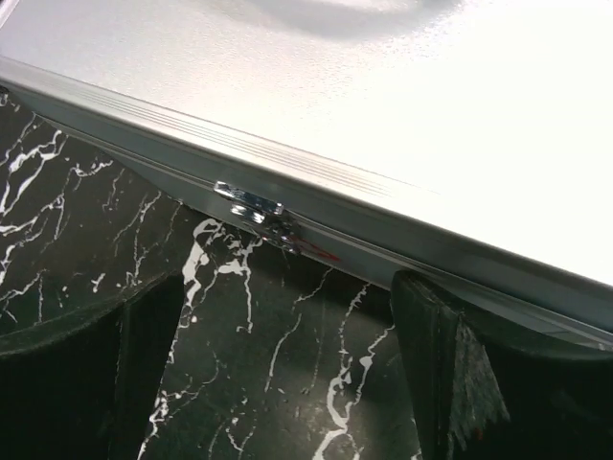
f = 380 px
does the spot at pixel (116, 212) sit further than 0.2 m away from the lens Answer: yep
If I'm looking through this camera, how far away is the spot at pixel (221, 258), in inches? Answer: 10.8 in
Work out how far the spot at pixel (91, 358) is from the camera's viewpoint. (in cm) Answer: 8.4 cm
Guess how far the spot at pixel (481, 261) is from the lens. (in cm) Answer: 9.3 cm
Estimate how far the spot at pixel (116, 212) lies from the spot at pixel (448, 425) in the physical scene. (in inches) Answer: 11.7 in
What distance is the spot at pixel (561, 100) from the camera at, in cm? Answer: 9.0 cm
